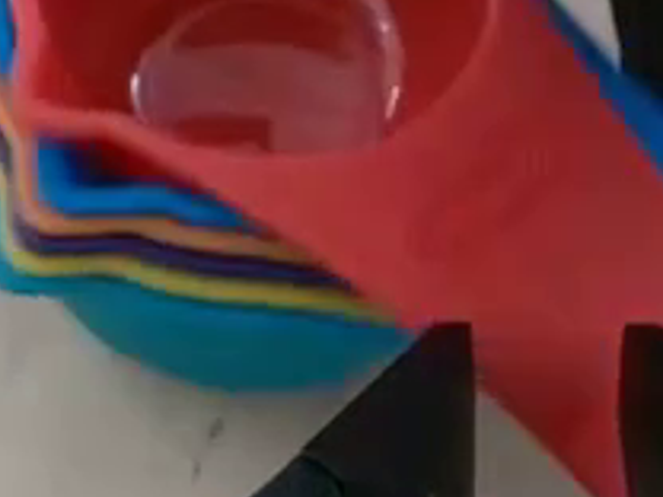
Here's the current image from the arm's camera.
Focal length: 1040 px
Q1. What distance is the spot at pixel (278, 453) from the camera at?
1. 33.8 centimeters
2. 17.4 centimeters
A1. 2

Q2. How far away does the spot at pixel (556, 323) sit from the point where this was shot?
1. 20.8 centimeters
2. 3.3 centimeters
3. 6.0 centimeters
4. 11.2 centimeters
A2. 4

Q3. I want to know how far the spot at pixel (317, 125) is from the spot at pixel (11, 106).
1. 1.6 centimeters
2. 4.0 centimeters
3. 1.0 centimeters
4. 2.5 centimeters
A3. 2

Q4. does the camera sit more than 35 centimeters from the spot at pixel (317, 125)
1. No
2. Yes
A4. 1

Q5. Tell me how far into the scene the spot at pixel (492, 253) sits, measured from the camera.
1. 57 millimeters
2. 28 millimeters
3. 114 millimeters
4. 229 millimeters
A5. 3

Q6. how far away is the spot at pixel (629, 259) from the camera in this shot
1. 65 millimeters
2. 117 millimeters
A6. 2

